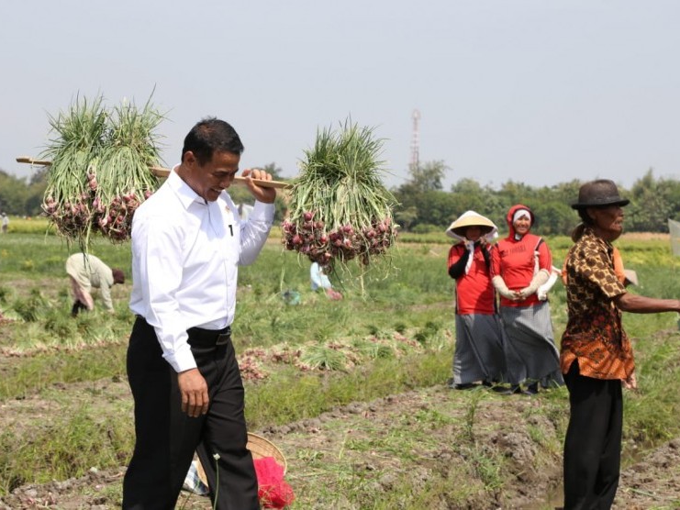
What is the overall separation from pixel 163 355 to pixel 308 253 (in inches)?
54.0

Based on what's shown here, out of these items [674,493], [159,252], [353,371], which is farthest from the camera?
[353,371]

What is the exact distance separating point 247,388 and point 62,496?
3013 mm

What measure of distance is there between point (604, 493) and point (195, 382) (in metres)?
2.31

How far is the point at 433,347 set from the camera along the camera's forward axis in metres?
10.1

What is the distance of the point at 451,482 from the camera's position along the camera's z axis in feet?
16.9

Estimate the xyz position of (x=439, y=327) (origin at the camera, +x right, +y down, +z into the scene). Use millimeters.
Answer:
(1206, 888, 10846)

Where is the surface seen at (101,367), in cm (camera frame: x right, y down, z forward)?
(-218, 103, 815)

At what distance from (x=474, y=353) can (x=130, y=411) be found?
3098mm

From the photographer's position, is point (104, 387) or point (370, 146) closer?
point (370, 146)

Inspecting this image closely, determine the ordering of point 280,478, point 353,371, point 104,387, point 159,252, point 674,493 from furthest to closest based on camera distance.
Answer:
point 353,371 → point 104,387 → point 674,493 → point 280,478 → point 159,252

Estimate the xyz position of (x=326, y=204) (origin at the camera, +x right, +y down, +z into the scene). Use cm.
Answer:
(-7, -25, 436)

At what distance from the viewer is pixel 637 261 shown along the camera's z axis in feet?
128

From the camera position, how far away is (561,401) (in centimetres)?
723

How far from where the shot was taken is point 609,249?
4.36m

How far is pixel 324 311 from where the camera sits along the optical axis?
12429 millimetres

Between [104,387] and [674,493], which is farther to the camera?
[104,387]

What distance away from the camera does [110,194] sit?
4.10 meters

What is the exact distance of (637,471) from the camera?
232 inches

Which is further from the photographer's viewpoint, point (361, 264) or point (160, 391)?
point (361, 264)

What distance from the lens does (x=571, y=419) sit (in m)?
4.38

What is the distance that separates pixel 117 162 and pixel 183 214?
106 centimetres

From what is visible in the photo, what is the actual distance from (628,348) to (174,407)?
2.30 metres
